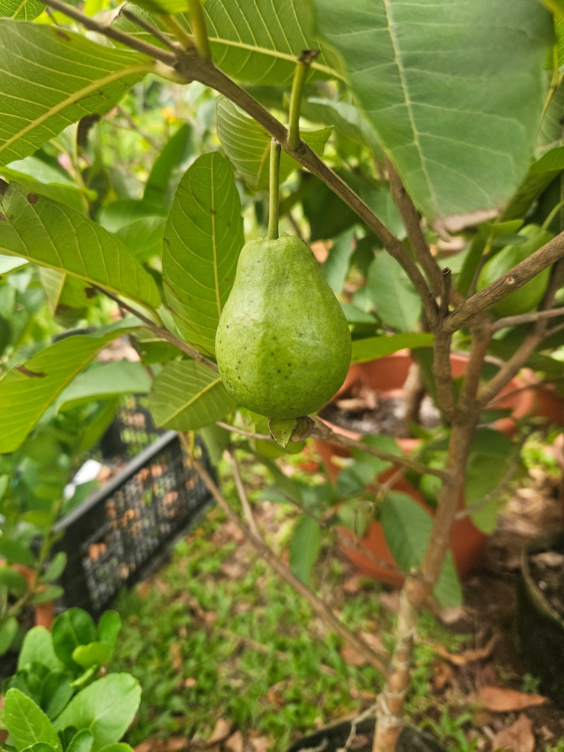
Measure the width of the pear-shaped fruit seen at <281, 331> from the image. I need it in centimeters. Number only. 6.2
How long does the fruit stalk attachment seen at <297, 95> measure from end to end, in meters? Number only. 0.041
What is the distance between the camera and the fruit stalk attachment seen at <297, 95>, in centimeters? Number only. 27.1
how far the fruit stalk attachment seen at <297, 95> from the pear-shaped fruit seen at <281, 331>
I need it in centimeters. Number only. 10.1
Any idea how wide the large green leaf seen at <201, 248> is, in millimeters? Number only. 42
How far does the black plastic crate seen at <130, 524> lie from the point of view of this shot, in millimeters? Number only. 807
